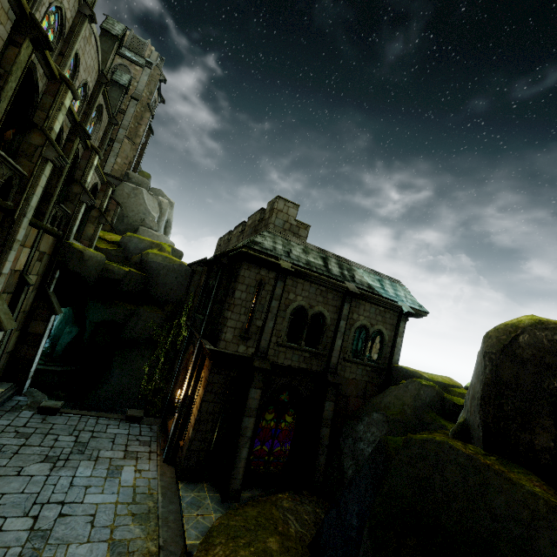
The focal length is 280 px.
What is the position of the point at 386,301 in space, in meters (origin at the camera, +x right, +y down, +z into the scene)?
(5.74, 1.22, 14.74)

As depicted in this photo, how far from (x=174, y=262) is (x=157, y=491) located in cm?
1638

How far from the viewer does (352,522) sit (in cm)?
762

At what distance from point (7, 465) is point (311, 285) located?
520 inches

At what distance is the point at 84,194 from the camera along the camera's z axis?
52.9 ft

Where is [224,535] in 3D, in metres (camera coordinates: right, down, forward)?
(-1.67, 8.02, 8.68)

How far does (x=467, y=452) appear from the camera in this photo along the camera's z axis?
5820mm

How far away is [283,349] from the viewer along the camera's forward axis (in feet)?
41.0

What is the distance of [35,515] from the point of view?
8.23 metres

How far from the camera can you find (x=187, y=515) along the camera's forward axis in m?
9.38

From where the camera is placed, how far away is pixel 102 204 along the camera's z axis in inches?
856

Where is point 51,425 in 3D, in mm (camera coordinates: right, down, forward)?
(-10494, 6788, 12891)

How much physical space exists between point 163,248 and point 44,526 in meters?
19.7

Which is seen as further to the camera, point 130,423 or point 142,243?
point 142,243

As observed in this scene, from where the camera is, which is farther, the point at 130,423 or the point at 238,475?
the point at 130,423

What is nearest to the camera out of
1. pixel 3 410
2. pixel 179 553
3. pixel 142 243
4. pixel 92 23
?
pixel 179 553

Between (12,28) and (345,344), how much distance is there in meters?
16.4

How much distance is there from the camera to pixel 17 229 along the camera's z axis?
408 inches

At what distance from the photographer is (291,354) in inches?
499

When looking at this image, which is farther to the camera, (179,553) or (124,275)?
(124,275)

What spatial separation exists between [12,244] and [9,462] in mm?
7878

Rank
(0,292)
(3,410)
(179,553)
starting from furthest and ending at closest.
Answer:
(3,410) → (0,292) → (179,553)

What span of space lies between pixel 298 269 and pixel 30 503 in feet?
39.4
